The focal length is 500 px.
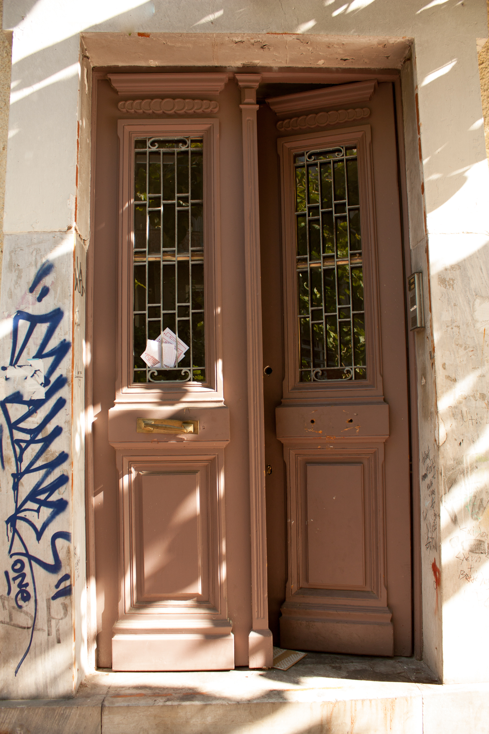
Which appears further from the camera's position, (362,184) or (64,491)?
(362,184)

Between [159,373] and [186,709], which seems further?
[159,373]

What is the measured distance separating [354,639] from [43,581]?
1.77 meters

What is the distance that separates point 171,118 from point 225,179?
19.7 inches

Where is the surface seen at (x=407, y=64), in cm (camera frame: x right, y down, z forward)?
(96, -179, 298)

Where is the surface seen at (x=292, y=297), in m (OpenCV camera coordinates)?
(0.31, -0.44, 3.17)

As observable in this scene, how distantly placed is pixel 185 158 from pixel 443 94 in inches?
59.3

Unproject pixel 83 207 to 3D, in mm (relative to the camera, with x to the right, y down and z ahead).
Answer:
(-918, -911, 2877)

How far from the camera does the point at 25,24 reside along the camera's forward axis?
279 centimetres

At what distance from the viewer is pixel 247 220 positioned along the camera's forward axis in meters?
2.94

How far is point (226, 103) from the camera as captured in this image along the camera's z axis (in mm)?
3053

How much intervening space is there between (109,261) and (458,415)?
2150mm

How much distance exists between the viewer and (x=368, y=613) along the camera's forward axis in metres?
2.90

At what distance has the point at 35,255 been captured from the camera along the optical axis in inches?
106

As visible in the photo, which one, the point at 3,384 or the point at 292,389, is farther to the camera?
the point at 292,389

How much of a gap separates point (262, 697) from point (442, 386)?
1.82m

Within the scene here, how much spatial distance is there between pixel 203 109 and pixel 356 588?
2992 millimetres

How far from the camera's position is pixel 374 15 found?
9.21ft

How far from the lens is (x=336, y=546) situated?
301 cm

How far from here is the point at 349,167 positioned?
10.4 feet

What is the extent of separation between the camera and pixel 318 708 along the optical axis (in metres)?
2.45
